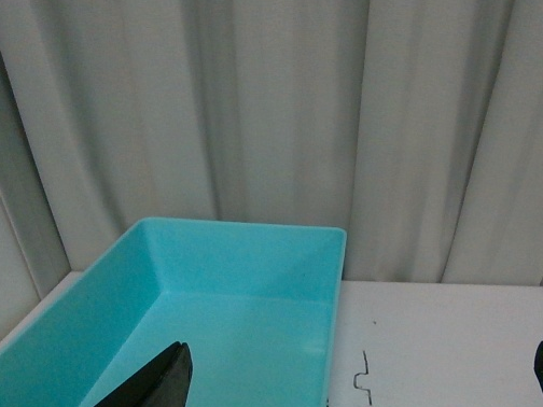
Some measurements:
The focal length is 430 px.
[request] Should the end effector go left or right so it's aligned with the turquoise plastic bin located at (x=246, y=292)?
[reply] left
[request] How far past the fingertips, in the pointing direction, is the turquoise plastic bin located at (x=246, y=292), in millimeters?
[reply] 363 millimeters
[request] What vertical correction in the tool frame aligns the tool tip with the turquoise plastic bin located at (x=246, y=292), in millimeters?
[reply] down by 238 millimeters
